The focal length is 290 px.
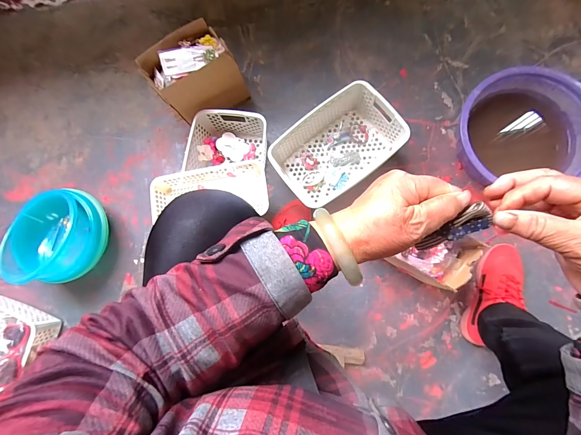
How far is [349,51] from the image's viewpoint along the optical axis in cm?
81.1

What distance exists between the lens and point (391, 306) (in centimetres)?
70.0

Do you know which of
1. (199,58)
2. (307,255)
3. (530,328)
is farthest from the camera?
(199,58)

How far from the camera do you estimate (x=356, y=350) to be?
676 millimetres

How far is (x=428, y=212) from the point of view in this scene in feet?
0.733

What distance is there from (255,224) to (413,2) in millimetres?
927

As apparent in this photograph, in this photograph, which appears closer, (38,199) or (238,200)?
(238,200)

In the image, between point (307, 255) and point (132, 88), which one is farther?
point (132, 88)

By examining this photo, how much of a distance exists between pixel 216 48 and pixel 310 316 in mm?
678

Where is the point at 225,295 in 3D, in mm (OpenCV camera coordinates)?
(-52, 62, 228)

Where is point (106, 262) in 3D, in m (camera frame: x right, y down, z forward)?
(-0.529, 0.128, 0.822)

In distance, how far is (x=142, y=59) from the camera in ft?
2.180

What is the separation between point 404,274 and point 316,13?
77.6 centimetres

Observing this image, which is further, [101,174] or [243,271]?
[101,174]

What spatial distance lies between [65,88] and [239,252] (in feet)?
3.315

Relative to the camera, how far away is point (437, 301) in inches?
27.34

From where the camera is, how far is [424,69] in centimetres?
78.9

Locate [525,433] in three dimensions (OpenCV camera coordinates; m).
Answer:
(0.250, 0.230, 0.304)

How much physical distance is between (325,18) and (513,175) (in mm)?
798

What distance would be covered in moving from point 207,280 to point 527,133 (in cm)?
87.1

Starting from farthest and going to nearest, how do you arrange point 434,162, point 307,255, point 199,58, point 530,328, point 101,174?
point 101,174
point 434,162
point 199,58
point 530,328
point 307,255

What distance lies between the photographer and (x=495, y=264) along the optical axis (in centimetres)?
65.5

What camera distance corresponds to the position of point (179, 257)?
282 millimetres
